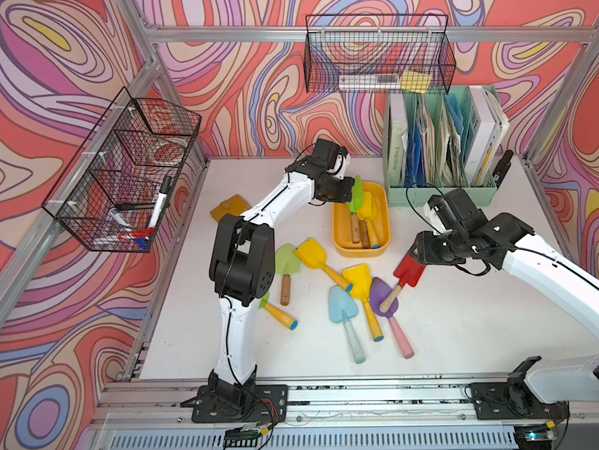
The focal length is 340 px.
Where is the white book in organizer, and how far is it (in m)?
(489, 138), 0.987 m
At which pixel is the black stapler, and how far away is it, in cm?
(504, 165), 117.1 cm
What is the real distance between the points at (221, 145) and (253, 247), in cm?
78.8
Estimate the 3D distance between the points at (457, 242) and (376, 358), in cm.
37.8
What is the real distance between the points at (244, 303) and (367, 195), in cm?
58.5
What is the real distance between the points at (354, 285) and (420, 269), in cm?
18.6
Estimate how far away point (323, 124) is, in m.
1.166
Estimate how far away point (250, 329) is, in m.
0.625
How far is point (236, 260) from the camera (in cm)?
56.7
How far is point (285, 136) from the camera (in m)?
1.202
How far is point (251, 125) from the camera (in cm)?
116.3
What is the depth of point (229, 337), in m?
0.605
